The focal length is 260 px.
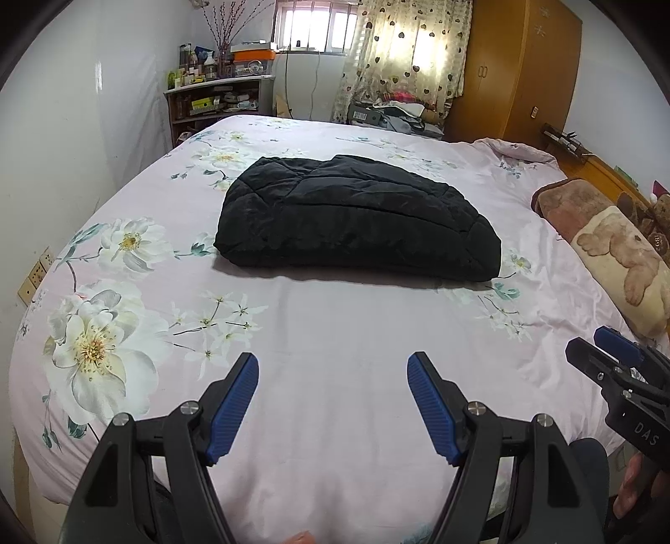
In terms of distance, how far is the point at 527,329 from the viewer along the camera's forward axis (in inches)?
14.20

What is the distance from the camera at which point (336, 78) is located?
57.89 inches

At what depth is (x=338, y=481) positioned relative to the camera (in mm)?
201

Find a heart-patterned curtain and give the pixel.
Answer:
(402, 55)

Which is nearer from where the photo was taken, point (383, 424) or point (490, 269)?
point (383, 424)

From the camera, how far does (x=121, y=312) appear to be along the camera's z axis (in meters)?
0.26

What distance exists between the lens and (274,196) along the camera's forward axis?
1.203 feet

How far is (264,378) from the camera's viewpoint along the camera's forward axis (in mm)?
263

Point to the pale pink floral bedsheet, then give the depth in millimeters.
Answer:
[335, 327], 324 millimeters

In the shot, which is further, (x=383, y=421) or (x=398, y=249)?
(x=398, y=249)

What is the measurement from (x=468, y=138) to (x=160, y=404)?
207.8 cm

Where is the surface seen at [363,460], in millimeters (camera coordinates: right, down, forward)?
(34, 175, 219)

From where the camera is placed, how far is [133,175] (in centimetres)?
105.4

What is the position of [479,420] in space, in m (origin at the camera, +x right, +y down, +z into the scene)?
(0.048, 0.043, 0.066)

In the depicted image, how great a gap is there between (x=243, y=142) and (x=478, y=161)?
105.6 centimetres

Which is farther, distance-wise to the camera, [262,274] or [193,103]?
[193,103]

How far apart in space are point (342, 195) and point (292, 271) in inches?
5.29

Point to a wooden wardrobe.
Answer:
[519, 71]

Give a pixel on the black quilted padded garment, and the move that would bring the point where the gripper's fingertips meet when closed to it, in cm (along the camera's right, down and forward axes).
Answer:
(358, 218), offset (4.0, -13.4, 22.5)

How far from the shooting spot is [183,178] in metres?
0.49

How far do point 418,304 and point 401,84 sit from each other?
2000 millimetres
